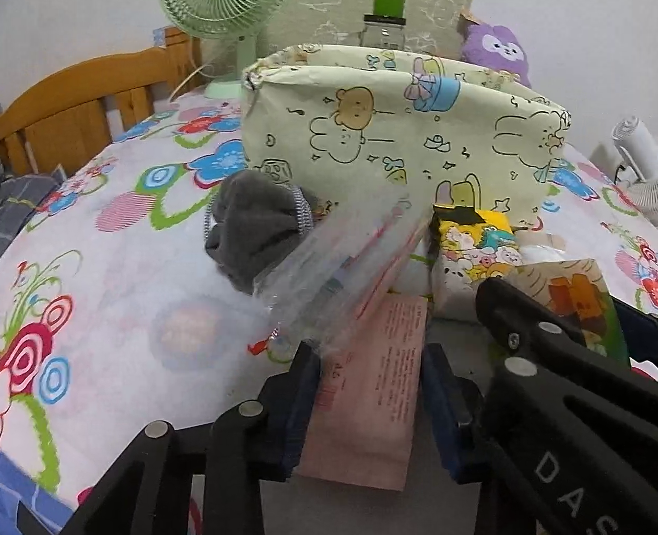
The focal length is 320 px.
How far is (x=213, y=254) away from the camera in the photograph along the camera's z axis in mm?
153

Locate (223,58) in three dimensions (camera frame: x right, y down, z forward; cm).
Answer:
(-23.5, -43.1, 54.5)

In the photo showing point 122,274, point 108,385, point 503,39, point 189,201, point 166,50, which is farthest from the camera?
point 166,50

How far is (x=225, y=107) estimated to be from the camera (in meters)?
0.408

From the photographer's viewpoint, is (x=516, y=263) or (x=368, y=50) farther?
(x=368, y=50)

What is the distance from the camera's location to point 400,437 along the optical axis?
0.319ft

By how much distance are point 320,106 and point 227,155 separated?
0.165m

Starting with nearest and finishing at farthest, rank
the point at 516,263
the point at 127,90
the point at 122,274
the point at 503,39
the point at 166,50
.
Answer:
the point at 516,263 → the point at 122,274 → the point at 503,39 → the point at 166,50 → the point at 127,90

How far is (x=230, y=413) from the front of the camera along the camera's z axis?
0.075 metres

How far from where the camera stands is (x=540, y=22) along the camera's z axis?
1.392 feet

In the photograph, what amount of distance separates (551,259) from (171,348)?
0.212 meters

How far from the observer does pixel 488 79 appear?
0.236m

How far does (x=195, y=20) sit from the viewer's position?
33.2 centimetres

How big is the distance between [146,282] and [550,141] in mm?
253

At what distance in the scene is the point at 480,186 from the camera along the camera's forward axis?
17.5 cm

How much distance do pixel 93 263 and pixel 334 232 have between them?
171 millimetres

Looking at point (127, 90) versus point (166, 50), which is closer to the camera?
point (166, 50)

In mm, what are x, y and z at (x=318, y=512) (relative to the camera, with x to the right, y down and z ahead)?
(-7, 86, 89)

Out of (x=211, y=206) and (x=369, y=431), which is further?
(x=211, y=206)

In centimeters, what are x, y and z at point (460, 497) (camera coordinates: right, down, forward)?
(4.6, 8.6, 8.9)

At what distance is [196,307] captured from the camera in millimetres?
155

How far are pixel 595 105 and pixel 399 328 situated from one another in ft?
2.820

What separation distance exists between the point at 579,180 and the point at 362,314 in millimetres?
347
